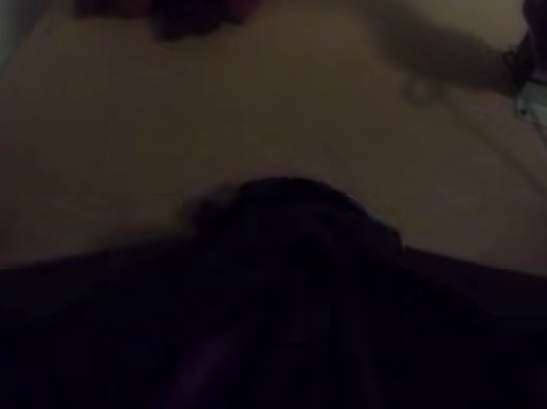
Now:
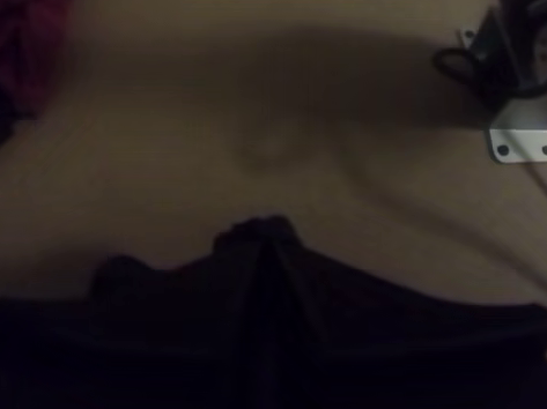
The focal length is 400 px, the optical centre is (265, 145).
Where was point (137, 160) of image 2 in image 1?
[308, 61]
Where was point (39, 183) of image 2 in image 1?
[238, 60]
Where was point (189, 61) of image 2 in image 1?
[347, 19]
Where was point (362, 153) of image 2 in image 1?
[440, 89]
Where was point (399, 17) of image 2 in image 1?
[476, 28]
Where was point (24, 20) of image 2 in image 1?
out of view
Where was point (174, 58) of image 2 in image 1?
[338, 15]
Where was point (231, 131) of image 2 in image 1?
[368, 60]
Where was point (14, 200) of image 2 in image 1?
[215, 65]
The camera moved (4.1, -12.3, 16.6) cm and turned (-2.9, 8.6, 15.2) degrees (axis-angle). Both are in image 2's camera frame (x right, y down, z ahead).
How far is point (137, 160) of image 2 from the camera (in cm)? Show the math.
Same point in image 1: (308, 61)
Lens distortion: small
Without the rotation = (308, 61) rotated by (2.9, -8.6, -15.2) degrees = (222, 39)
Disparity in y = 39 - 160 = -121 px
Pixels from centre = 39 - 145 = -106 px
Depth = (focal length * move down - pixels from centre * move ahead) / disparity = (400 * (-12.3) - (-106) * 16.6) / (-121) = (-4920 - (-1759.6)) / (-121) = -3160.4 / (-121) = 26.1 cm
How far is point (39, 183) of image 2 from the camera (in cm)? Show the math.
Same point in image 1: (238, 60)
Lens distortion: too large to triangulate
Depth ~ 25.3 cm
